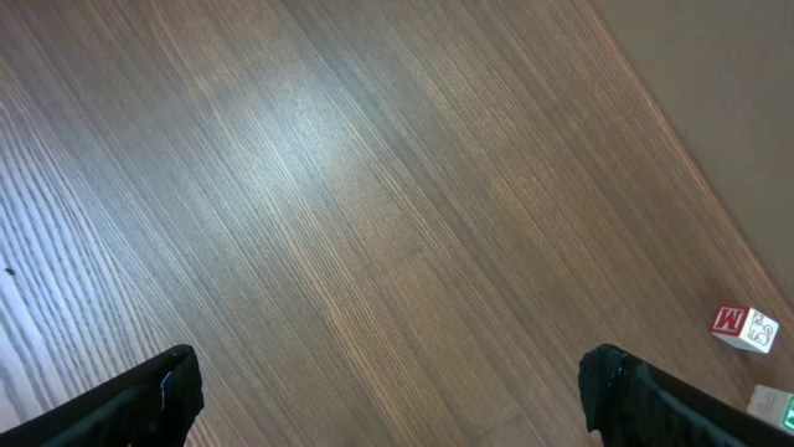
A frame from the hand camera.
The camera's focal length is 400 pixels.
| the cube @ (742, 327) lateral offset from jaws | right 30 cm |
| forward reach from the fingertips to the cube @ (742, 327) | 20 cm |
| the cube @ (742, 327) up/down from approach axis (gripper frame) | down 16 cm |
